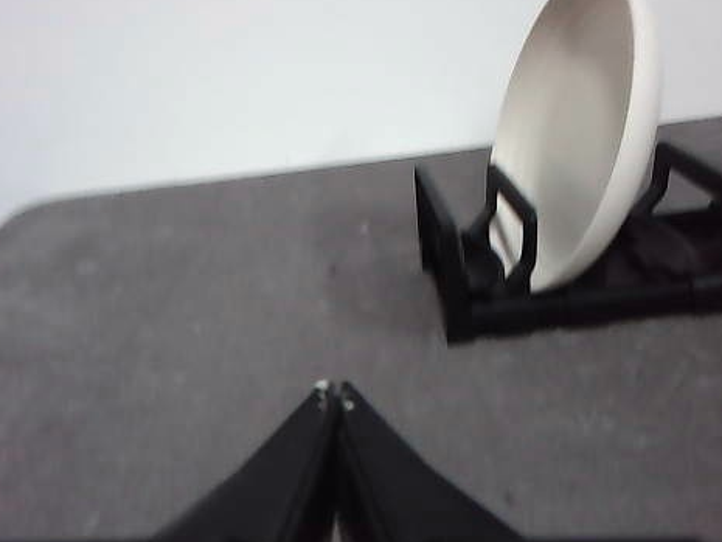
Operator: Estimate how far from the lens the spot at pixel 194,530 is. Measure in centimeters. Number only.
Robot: 8.0
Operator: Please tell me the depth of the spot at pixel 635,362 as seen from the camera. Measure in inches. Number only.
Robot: 15.3
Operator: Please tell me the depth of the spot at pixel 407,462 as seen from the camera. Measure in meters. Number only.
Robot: 0.099
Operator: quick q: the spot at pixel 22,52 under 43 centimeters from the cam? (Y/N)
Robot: N
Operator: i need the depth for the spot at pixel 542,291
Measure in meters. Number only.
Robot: 0.416
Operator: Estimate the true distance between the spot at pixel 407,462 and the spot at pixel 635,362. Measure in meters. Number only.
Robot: 0.324
